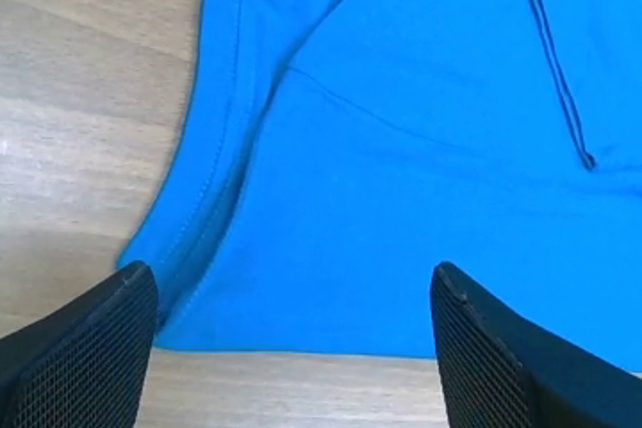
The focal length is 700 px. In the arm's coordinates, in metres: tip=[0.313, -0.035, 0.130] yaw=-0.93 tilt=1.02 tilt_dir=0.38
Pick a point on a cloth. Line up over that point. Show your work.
Cloth: pixel (546, 43)
Going straight down, the gripper lands at: (182, 270)
Error right in the image ≈ 0.165 m
Error up in the image ≈ 0.101 m
Image right, in the arm's axes = (cos(yaw), sin(yaw)) = (cos(-0.93), sin(-0.93)) = (0.598, -0.802)
Image up, in the arm's axes = (-sin(yaw), cos(yaw)) = (0.802, 0.598)
Move = error right · image right + error up · image up = 0.165 · (0.598, -0.802) + 0.101 · (0.802, 0.598) = (0.180, -0.072) m
Target = tip + move = (0.313, -0.035) + (0.180, -0.072) = (0.493, -0.107) m
Distance to move = √(0.180² + (-0.072)²) = 0.194 m
Already lined up (within 0.02 m)? 0.194 ≥ 0.02, so no
